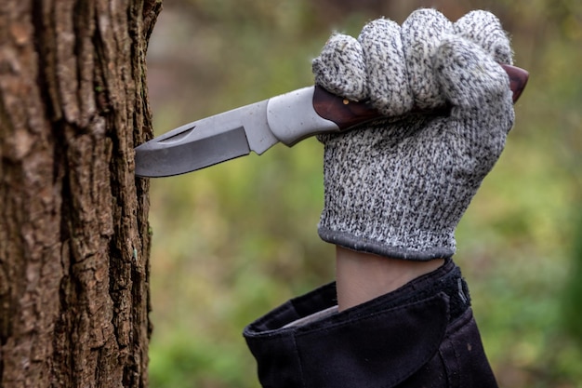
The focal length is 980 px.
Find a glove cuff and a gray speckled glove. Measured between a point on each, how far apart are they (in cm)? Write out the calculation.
Glove cuff: pixel (388, 246), depth ≈ 53.8 cm
Gray speckled glove: pixel (410, 147), depth ≈ 53.4 cm
Offset in the image plane ≈ 5.5 cm
Depth offset = 53.8 - 53.4 = 0.4 cm
Straight-line distance = sqrt(offset in the image plane^2 + depth offset^2) = sqrt(5.5^2 + 0.4^2) = 5.5 cm
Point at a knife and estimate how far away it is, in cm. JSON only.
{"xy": [263, 128], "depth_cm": 54.4}
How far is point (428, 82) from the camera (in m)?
0.513
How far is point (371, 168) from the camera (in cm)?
53.9
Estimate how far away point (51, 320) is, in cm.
48.0
